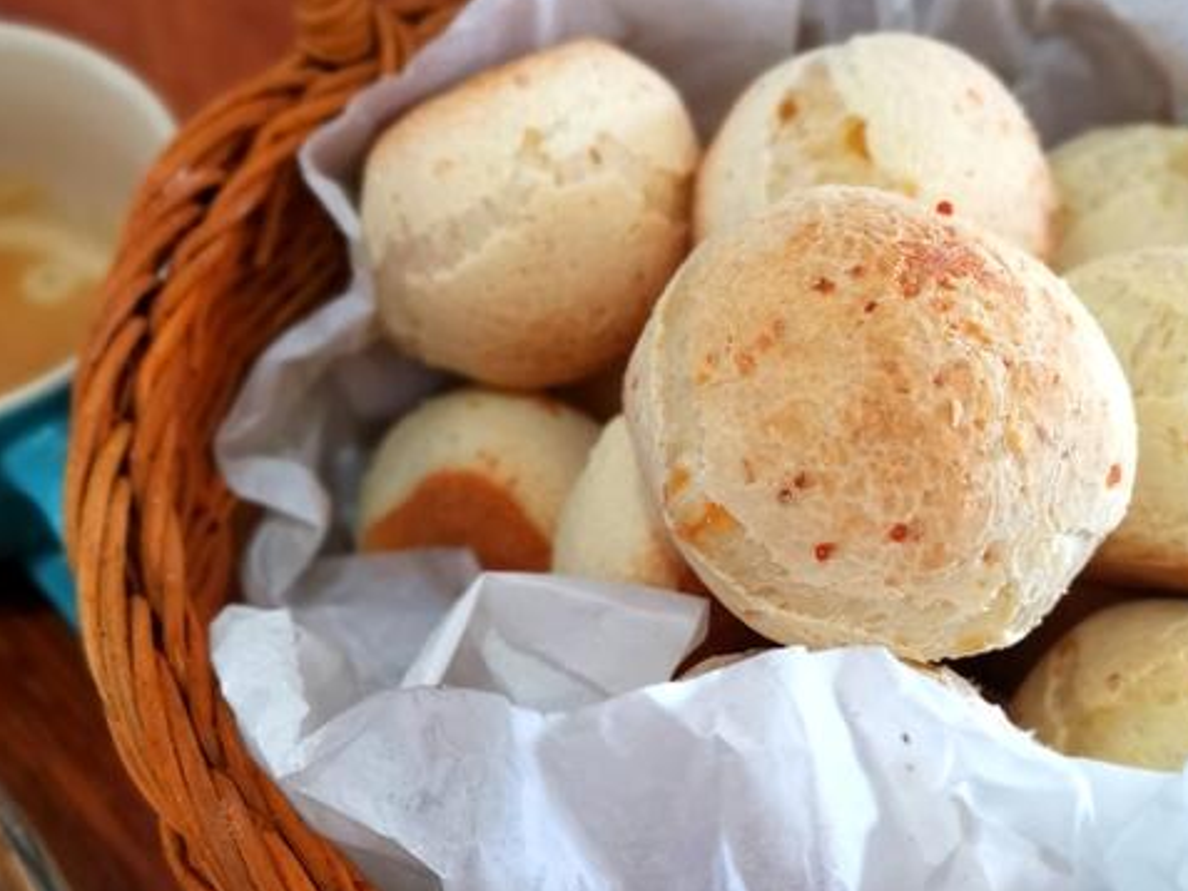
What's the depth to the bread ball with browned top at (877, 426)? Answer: ~28.8 cm.
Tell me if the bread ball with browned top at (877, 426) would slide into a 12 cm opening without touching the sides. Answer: Yes.
